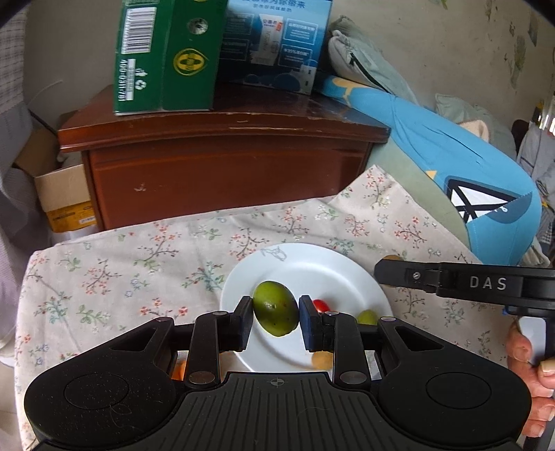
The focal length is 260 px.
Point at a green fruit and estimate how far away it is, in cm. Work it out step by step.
Pixel: (274, 304)
Edges: (256, 317), (294, 298)
Apparent size = √((294 − 256)² + (317 − 298)²) = 42 px
Real size ≈ 2.4 cm
Depth = focal length × real size ÷ apparent size = 260 × 2.4 ÷ 42 = 14.9 cm
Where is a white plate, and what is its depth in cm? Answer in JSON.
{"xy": [311, 270], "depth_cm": 33.7}
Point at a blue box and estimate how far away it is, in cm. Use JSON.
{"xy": [272, 43], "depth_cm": 41.7}
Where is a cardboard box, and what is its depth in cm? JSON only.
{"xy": [168, 44], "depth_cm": 18.9}
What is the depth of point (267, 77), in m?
0.468
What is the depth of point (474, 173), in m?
0.276
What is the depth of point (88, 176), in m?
0.254
